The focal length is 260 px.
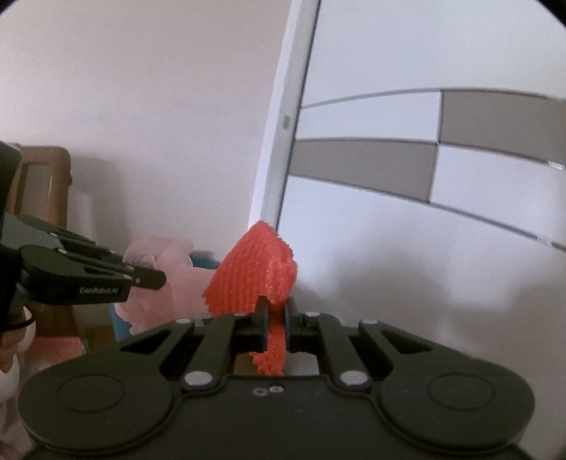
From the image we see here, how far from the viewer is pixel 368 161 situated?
0.46 metres

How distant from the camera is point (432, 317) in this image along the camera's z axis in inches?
13.12

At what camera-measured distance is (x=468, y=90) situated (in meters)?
0.27

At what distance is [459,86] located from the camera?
0.935 feet

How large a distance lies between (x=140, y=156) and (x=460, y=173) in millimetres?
681

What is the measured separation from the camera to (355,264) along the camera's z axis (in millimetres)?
484

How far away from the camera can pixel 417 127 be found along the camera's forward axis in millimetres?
365

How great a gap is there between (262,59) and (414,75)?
0.46 m

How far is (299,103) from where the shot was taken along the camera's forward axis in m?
0.66

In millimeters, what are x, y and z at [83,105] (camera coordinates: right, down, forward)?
(-502, -338, 459)

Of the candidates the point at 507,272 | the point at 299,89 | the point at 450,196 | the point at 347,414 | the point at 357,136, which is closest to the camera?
the point at 347,414

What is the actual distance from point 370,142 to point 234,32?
1.686 ft

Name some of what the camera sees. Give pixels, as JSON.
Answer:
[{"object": "orange foam net", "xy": [255, 276]}]

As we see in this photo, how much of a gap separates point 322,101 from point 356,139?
0.16 metres

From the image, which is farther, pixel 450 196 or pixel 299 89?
pixel 299 89

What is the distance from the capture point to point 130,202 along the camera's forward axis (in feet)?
1.97

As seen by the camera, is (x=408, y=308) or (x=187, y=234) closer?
(x=408, y=308)

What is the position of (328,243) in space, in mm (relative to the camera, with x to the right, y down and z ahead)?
(98, 9, 560)
